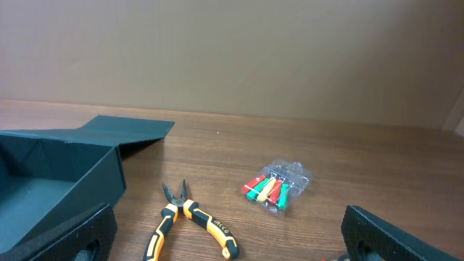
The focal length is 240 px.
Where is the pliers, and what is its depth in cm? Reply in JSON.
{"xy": [181, 205], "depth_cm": 32.0}
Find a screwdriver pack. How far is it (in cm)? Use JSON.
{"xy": [276, 187], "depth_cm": 36.0}
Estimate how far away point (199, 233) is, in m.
0.30
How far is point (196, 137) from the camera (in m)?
0.52
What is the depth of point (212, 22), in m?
0.53
